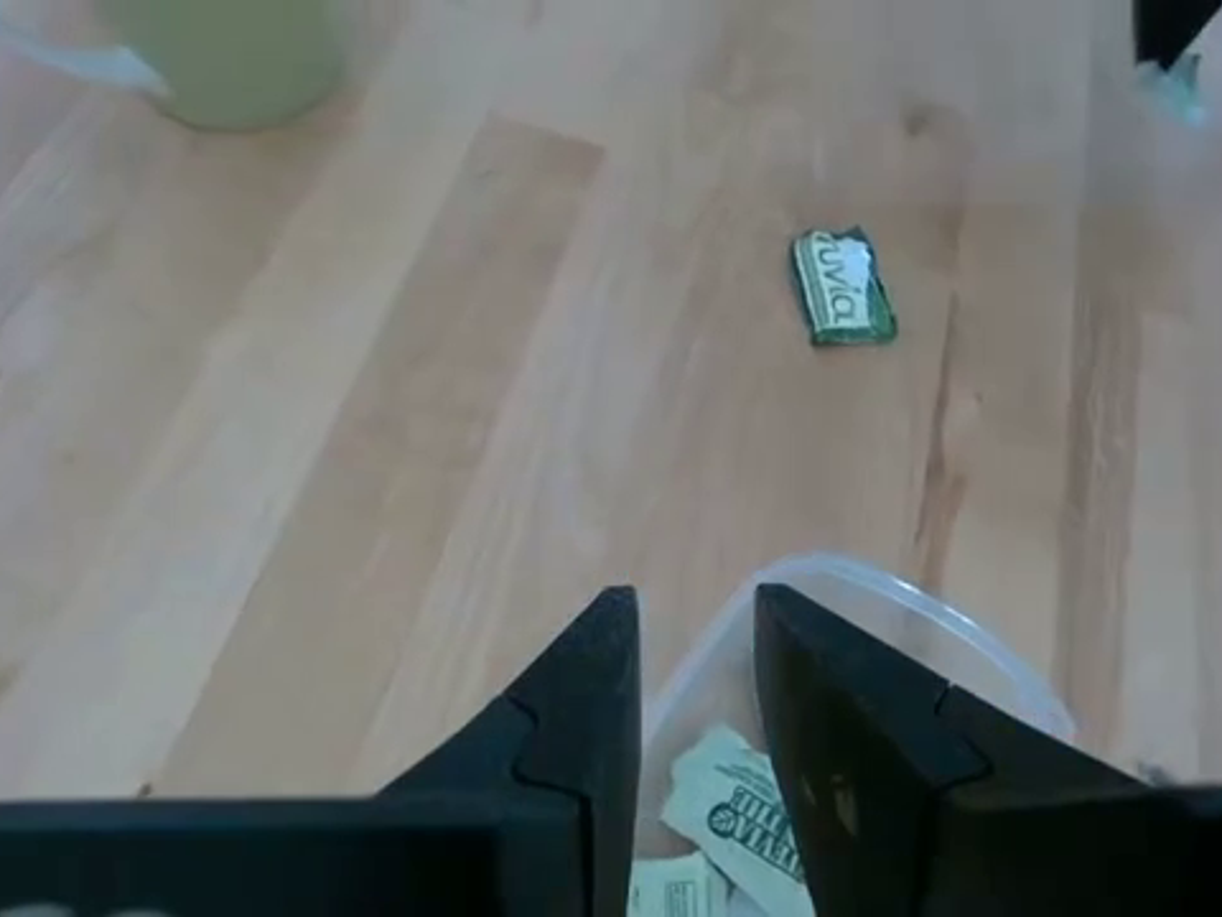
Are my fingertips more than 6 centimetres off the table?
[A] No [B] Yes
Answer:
[B] Yes
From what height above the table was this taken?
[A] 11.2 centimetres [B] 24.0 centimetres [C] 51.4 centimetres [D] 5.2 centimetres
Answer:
[B] 24.0 centimetres
